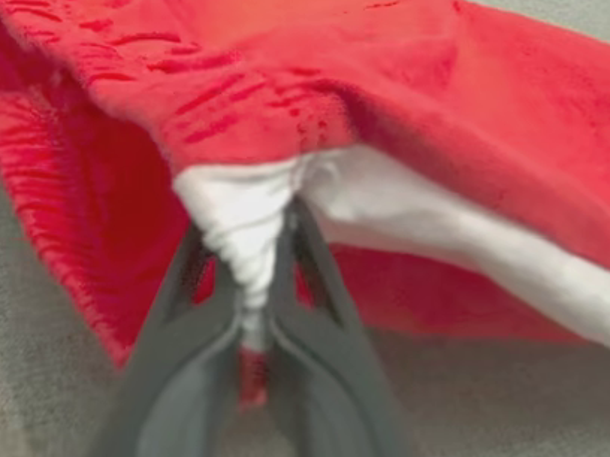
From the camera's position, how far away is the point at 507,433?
0.627ft

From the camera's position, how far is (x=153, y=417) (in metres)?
0.067

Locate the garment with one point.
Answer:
[313,69]

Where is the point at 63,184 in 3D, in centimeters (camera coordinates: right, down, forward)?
(-5.3, -1.0, 15.6)

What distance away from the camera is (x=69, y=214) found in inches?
6.06

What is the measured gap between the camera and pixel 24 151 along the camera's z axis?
0.159m

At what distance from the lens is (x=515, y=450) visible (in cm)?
19.0

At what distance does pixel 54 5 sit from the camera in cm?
16.2

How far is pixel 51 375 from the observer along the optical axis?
5.68 inches

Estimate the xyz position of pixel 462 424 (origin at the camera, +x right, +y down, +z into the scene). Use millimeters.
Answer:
(38, 48, 186)

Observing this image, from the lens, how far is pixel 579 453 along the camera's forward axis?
0.655 ft
